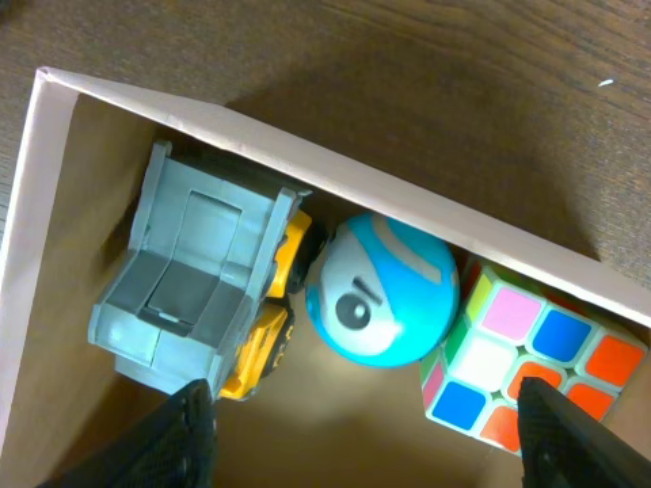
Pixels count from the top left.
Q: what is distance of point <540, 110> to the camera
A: Roughly 17.9 cm.
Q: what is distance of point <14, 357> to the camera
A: Roughly 13.2 cm.
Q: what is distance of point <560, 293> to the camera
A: Roughly 14.7 cm.
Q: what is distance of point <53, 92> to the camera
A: Roughly 10.5 cm.
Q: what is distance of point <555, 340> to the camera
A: Roughly 14.2 cm.
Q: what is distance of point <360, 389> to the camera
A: Roughly 21.9 cm.
